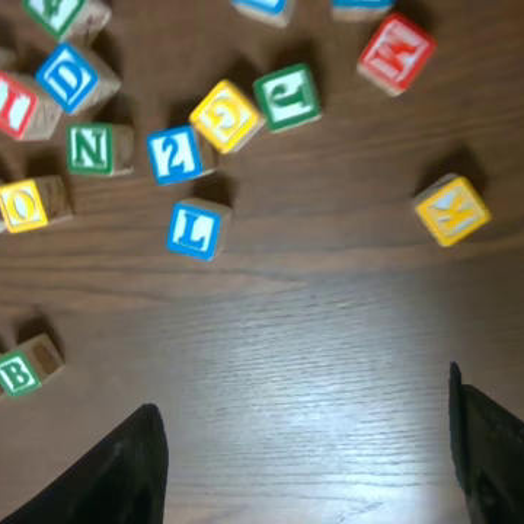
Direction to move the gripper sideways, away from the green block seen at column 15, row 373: right.
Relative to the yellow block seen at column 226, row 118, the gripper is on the right.
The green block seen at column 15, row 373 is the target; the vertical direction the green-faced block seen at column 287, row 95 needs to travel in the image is down.
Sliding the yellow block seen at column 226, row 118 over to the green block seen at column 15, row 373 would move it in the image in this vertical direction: down.
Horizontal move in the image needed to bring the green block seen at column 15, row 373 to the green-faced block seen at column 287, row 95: right.
